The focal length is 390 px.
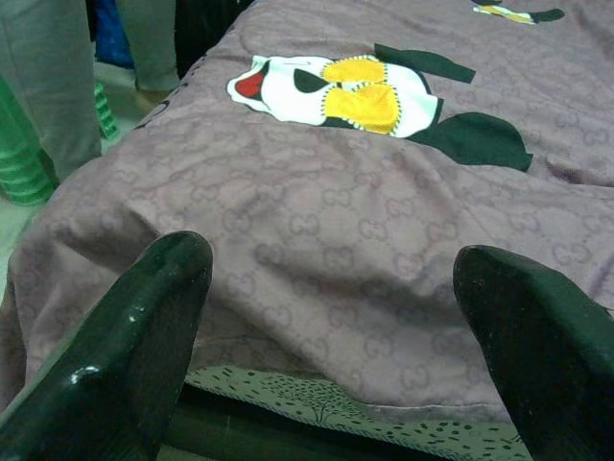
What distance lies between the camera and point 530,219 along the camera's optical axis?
215 millimetres

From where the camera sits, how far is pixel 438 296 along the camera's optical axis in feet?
0.615

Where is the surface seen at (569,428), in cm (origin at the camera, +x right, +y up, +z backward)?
(4.0, -3.1, -6.1)

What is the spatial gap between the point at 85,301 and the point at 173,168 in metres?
0.096

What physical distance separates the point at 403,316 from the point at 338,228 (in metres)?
0.055

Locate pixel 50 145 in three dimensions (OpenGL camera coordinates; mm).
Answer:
(-447, 142, -668)

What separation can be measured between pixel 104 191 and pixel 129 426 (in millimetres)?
204

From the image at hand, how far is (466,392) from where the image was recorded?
20.9 centimetres

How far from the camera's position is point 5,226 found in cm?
81.7

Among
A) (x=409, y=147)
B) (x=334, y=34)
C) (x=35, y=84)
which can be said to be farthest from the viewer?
(x=35, y=84)

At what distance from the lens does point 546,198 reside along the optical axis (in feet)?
0.775

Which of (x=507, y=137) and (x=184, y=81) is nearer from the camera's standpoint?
(x=507, y=137)

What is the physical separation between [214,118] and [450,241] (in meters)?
0.194

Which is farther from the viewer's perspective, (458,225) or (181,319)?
(458,225)

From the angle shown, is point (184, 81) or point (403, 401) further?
point (184, 81)

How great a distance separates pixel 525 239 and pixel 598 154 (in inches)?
5.54

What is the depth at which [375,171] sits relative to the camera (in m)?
0.229

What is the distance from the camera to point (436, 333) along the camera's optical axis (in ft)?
0.654

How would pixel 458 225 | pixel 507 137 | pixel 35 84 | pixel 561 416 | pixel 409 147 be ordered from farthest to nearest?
pixel 35 84
pixel 507 137
pixel 409 147
pixel 458 225
pixel 561 416

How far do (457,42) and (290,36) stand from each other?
20.0cm

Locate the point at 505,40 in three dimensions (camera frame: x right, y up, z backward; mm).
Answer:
(241, 233, -484)

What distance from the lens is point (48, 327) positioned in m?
0.241

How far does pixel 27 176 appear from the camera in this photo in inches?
31.56
